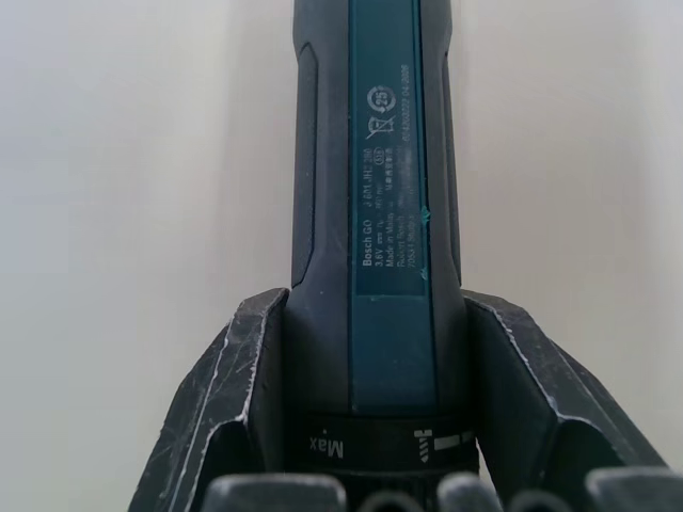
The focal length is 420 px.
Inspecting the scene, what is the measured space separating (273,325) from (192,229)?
6.3 centimetres

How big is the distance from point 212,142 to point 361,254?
80 millimetres

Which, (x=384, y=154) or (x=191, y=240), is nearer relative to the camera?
(x=384, y=154)

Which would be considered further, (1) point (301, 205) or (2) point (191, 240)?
(2) point (191, 240)

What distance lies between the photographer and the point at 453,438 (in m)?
0.072

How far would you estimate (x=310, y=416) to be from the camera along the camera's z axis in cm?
7.3

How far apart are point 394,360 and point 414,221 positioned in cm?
2.5

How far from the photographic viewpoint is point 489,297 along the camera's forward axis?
84 mm

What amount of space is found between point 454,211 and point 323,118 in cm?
3.2

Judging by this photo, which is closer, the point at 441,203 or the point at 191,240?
the point at 441,203

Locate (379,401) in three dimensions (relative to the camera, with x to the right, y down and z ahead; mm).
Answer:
(6, 25, 70)

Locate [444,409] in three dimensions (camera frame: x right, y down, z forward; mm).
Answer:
(17, 27, 72)

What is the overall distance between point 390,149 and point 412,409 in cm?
4.7

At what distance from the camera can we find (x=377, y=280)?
7.5 cm

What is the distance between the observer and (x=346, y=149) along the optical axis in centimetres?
8.0

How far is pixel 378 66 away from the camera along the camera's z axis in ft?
0.271

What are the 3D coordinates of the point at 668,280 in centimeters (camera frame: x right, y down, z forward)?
(8.3, 0.7, 10.7)

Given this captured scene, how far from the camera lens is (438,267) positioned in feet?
0.251

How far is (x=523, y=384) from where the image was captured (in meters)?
0.063

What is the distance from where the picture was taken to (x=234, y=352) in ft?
0.218

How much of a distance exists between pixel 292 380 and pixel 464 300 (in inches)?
1.43
